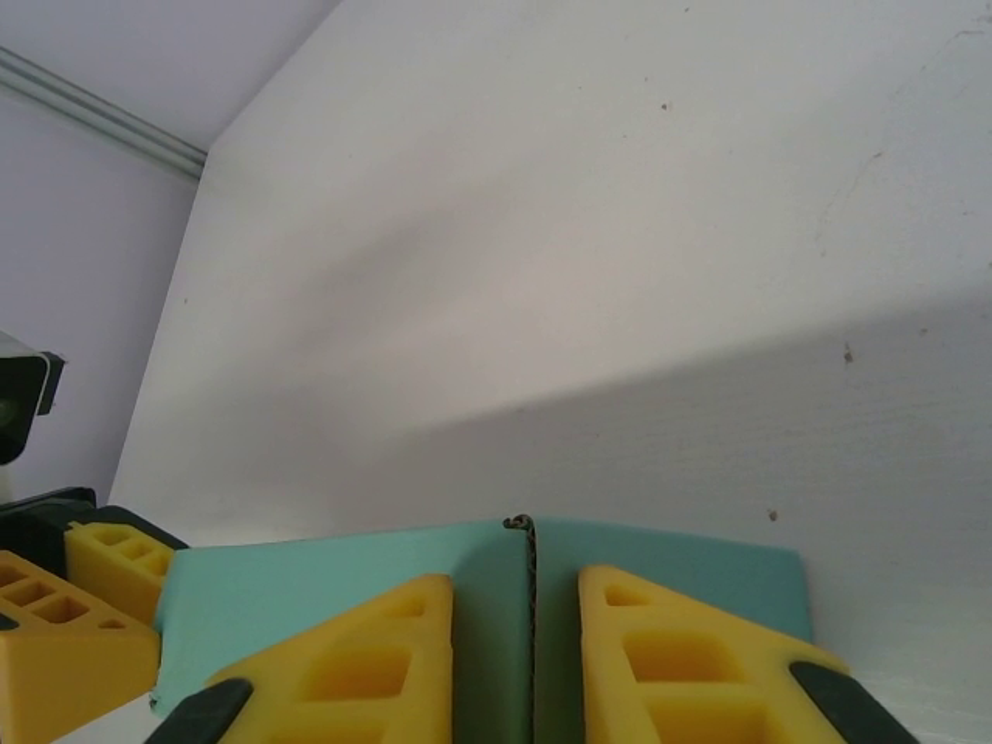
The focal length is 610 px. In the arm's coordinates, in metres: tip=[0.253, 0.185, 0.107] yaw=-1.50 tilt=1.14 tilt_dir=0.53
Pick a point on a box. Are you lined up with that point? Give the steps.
Box: at (248, 589)
Where the gripper would land if it went straight down: (505, 601)
Gap right in the image ≈ -0.075 m
Gap up in the image ≈ 0.008 m
Image right, in the arm's axes = (cos(yaw), sin(yaw)) = (cos(-1.50), sin(-1.50)) = (0.071, -0.997)
Image up, in the arm's axes = (-sin(yaw), cos(yaw)) = (0.997, 0.071)
Move = gap right × image right + gap up × image up = -0.075 × (0.071, -0.997) + 0.008 × (0.997, 0.071) = (0.003, 0.075) m
Goal = tip + move = (0.253, 0.185) + (0.003, 0.075) = (0.256, 0.260) m
Distance to move = √(0.003² + 0.075²) = 0.075 m
Lined up (within 0.02 m)? 0.075 ≥ 0.02, so no
